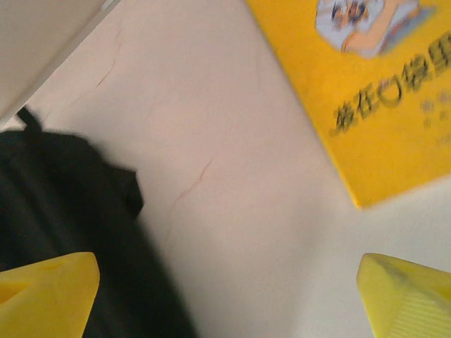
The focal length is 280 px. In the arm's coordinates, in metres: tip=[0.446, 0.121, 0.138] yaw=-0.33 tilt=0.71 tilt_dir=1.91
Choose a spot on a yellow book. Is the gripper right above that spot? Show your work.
Yellow book: pixel (365, 63)
Spot straight below the gripper: (304, 227)
Error right in the image: about 0.042 m
Error up in the image: about 0.108 m
Image right, in the arm's axes = (cos(yaw), sin(yaw)) = (cos(-0.33), sin(-0.33)) = (0.946, -0.324)
Image up, in the arm's axes = (-sin(yaw), cos(yaw)) = (0.324, 0.946)
Move = error right * image right + error up * image up = 0.042 * (0.946, -0.324) + 0.108 * (0.324, 0.946) = (0.075, 0.089) m
Target = tip + move = (0.446, 0.121) + (0.075, 0.089) = (0.521, 0.210) m
Length of the move = sqrt(0.075^2 + 0.089^2) = 0.116 m
Lined up (within 0.02 m)? 0.116 >= 0.02, so no
